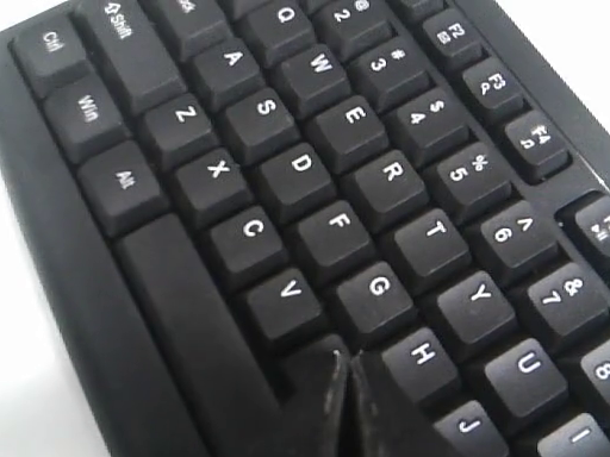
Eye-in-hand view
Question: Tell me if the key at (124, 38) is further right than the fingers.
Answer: No

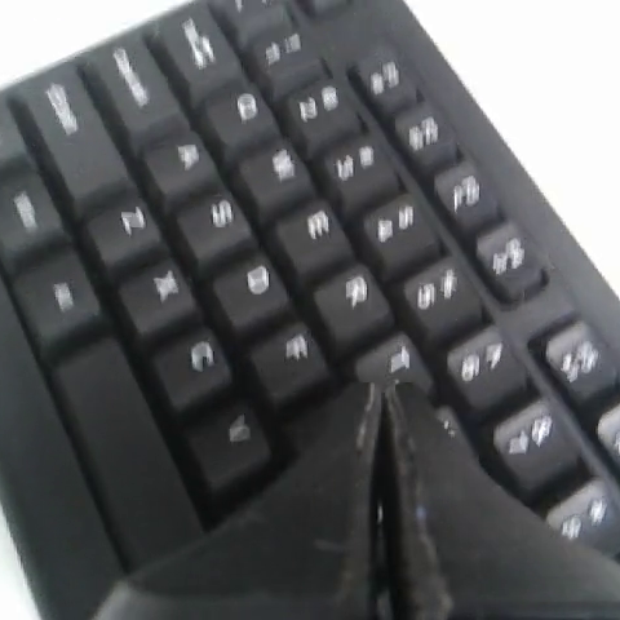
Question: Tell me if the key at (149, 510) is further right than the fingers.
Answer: No

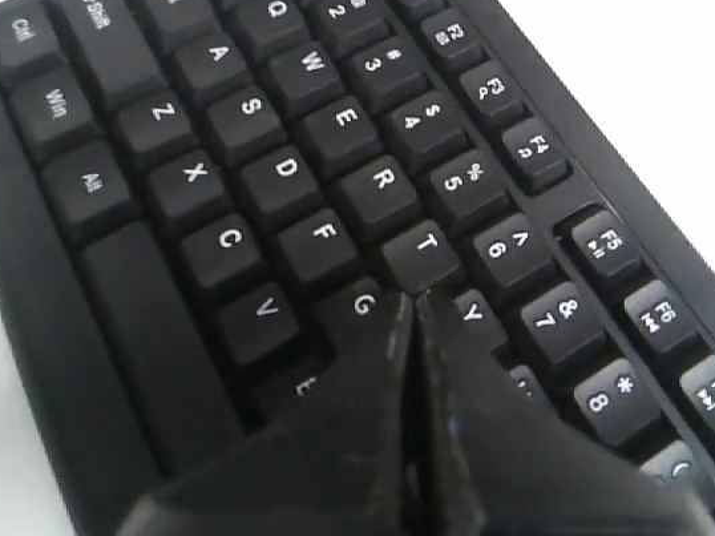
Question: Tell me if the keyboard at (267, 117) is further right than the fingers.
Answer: No

